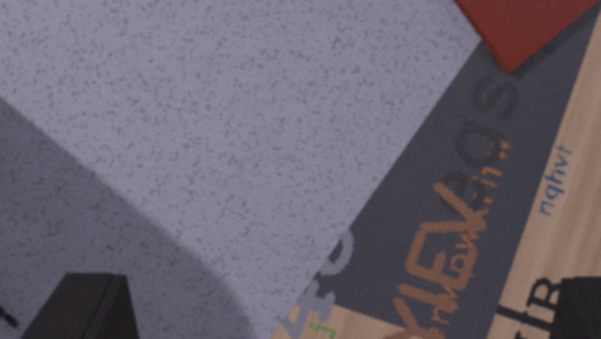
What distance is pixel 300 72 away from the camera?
0.705ft

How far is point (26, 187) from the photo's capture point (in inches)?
8.08

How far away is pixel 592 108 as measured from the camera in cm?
22.8

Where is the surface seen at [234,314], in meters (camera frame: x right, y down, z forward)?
(-0.022, 0.049, 0.214)

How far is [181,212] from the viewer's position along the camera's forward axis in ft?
0.69

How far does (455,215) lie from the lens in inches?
8.78

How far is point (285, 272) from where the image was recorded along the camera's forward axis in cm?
21.6

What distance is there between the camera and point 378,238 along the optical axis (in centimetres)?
22.0

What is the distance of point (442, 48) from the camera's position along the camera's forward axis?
22.1 centimetres

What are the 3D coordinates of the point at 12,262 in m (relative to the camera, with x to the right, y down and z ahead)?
(-0.093, 0.030, 0.205)

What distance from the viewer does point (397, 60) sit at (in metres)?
0.22

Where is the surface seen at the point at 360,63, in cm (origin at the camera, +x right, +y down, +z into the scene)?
(2.1, -3.7, 21.7)

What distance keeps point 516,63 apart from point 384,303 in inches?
3.85
